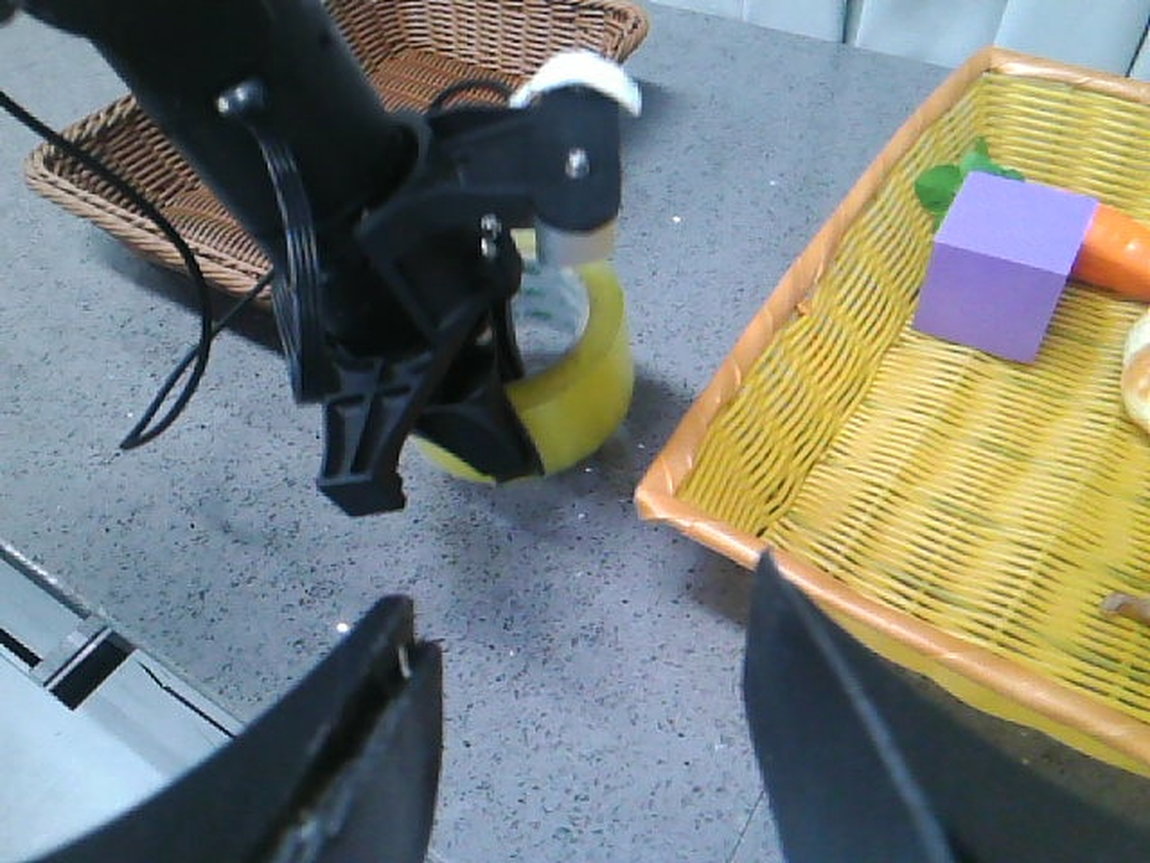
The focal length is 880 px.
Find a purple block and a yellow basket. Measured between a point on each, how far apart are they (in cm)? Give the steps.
Purple block: at (1008, 241), depth ~ 40.7 cm
Yellow basket: at (947, 493), depth ~ 38.7 cm
Gap across the image ~ 11.9 cm
Depth gap = 40.7 - 38.7 = 2.0 cm
Distance = sqrt(gap across the image**2 + depth gap**2) = sqrt(11.9**2 + 2.0**2) = 12.1 cm
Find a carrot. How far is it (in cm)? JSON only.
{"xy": [1111, 261], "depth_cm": 44.8}
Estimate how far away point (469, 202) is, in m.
0.247
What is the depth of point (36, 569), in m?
0.400
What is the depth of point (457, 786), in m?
0.325
